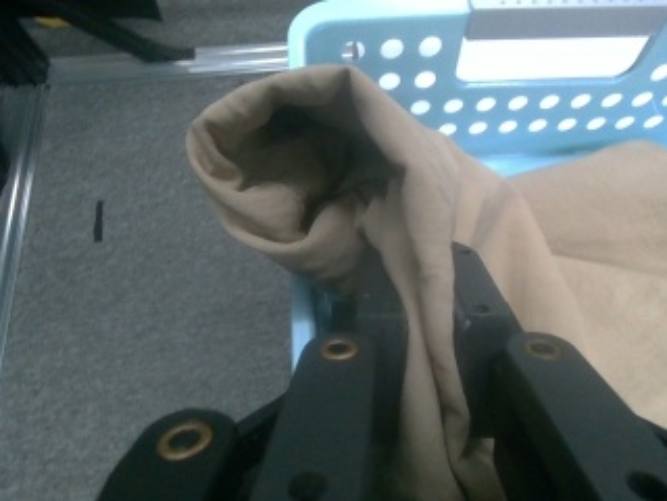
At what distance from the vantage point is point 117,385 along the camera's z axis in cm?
85.8

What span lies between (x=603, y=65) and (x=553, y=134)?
0.132 ft

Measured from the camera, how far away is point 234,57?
1144 millimetres

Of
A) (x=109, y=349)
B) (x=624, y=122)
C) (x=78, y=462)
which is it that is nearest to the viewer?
(x=624, y=122)

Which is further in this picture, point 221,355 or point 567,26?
point 221,355

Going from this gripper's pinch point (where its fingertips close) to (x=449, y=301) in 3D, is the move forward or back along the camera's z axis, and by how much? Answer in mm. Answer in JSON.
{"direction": "back", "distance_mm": 31}

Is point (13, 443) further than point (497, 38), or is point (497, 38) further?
point (13, 443)

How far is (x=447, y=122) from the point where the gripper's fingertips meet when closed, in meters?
0.123

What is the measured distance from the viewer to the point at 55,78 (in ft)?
3.727

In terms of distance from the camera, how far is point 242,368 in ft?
2.798

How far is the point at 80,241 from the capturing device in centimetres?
97.0

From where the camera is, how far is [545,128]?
213 millimetres

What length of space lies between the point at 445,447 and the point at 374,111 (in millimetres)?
65

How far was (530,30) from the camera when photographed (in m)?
0.168

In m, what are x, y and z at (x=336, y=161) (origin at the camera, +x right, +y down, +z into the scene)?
(0.001, -0.022, 0.112)

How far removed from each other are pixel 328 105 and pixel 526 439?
0.073 m

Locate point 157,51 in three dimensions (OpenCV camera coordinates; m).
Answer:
(-0.411, -0.468, 1.095)

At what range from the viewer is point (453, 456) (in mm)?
76

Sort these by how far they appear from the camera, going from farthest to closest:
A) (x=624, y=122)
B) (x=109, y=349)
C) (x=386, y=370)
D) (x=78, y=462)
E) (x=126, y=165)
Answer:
1. (x=126, y=165)
2. (x=109, y=349)
3. (x=78, y=462)
4. (x=624, y=122)
5. (x=386, y=370)

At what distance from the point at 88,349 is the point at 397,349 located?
948mm

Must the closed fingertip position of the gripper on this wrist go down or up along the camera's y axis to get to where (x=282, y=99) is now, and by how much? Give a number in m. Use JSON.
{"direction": "up", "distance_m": 0.038}

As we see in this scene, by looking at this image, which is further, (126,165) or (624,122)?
(126,165)

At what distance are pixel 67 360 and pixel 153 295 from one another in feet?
0.609

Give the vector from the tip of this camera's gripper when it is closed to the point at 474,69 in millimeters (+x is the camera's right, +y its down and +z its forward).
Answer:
(39, -83, 71)

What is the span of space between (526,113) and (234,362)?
0.759 meters

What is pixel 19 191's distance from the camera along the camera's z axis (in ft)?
3.340

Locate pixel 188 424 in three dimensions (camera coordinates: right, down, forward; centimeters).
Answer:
(-1.9, 2.3, 6.2)
